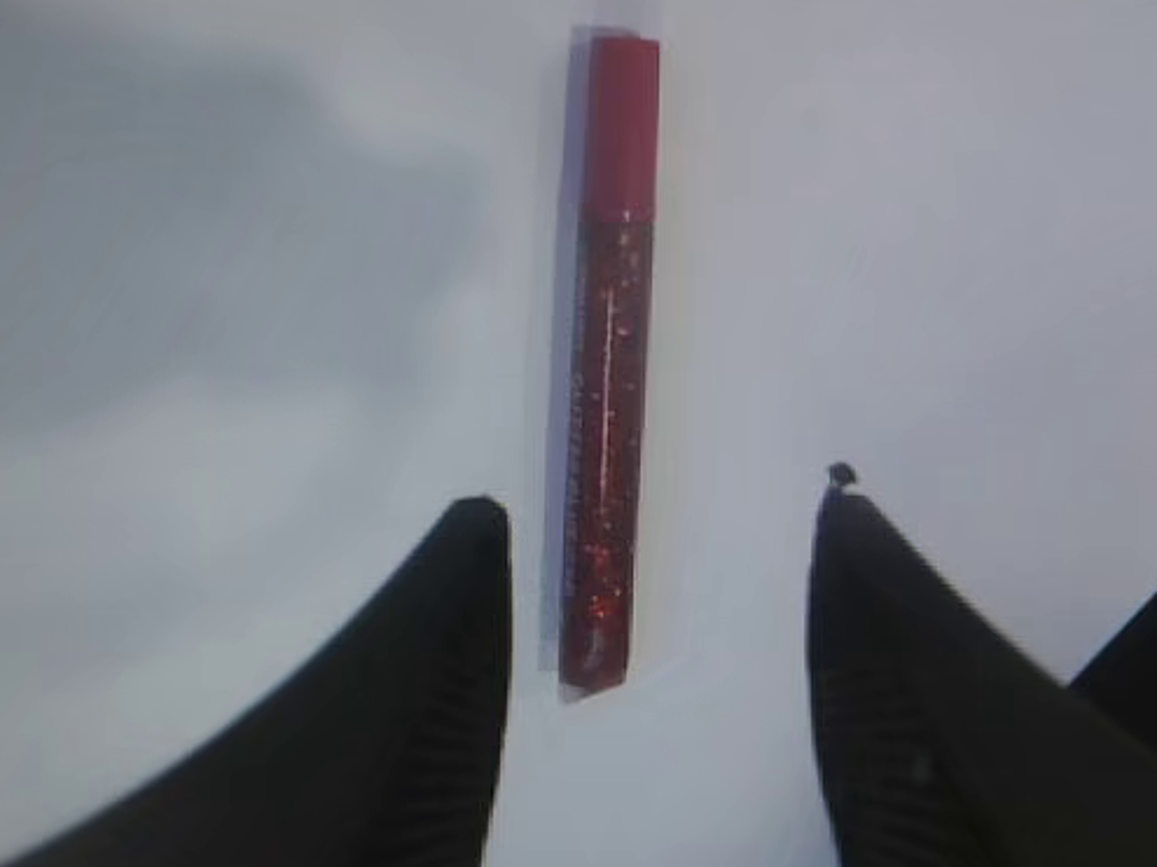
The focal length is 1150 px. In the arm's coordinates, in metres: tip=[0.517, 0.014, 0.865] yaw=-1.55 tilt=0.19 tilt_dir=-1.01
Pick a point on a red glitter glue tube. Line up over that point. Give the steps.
Red glitter glue tube: at (606, 426)
Where the gripper would land: (575, 313)
Error right in the image ≈ 0.006 m
Error up in the image ≈ -0.021 m
Image right, in the arm's axes = (cos(yaw), sin(yaw)) = (cos(-1.55), sin(-1.55)) = (0.021, -1.000)
Image up, in the arm's axes = (-sin(yaw), cos(yaw)) = (1.000, 0.021)
Move = error right × image right + error up × image up = 0.006 × (0.021, -1.000) + (-0.021) × (1.000, 0.021) = (-0.021, -0.006) m
Goal = tip + move = (0.517, 0.014) + (-0.021, -0.006) = (0.496, 0.008) m
Length of the move = √((-0.021)² + (-0.006)²) = 0.022 m
Lined up already (within 0.02 m)? 0.022 ≥ 0.02, so no
